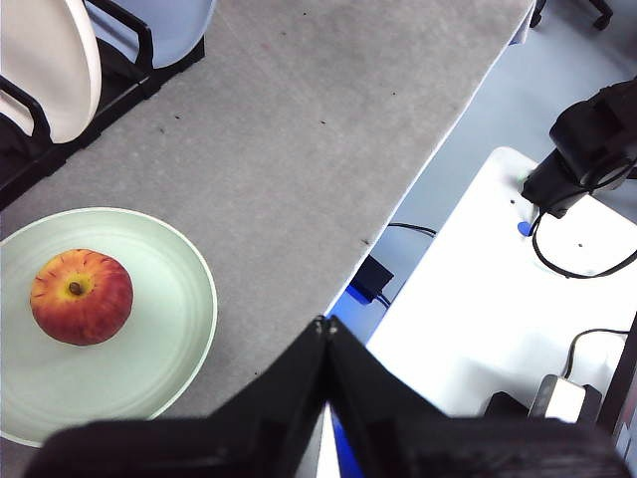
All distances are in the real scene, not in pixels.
distance between the spot at (336, 57) and the spot at (214, 49): 0.156 meters.
the spot at (258, 153) observed depth: 0.503 meters.
depth at the spot at (152, 378): 0.373 meters.
distance camera to the spot at (241, 319): 0.416 meters.
the spot at (214, 49) camera distance: 0.559 meters.
the spot at (336, 57) z distance from camera: 0.597 meters.
nearer item, the spot at (143, 81) vs the spot at (129, 305): The spot at (129, 305).
